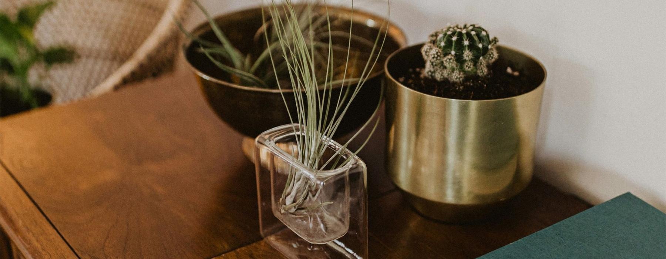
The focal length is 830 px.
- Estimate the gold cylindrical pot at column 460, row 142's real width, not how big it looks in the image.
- 12.2 cm
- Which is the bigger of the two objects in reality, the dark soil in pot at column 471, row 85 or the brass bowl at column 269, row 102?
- the brass bowl
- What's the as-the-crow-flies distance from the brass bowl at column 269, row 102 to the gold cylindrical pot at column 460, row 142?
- 18.3 cm
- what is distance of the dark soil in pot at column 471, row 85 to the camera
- 68.5 cm
